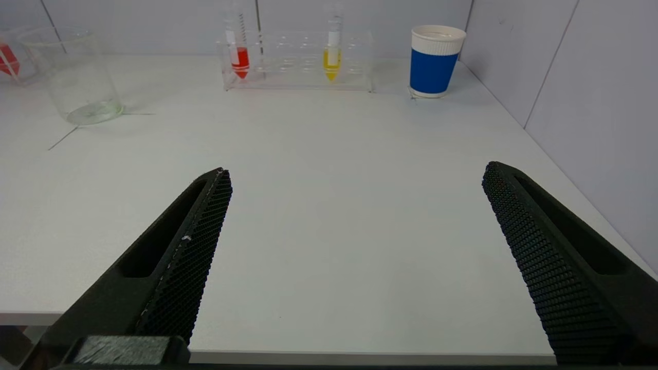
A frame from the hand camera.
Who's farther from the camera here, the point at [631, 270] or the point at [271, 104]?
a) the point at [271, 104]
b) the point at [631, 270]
a
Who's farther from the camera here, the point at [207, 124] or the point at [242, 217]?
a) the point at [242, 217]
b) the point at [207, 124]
b
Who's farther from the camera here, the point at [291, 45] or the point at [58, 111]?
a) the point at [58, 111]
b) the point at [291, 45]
b
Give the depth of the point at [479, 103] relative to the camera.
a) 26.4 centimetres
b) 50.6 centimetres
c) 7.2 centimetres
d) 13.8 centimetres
b
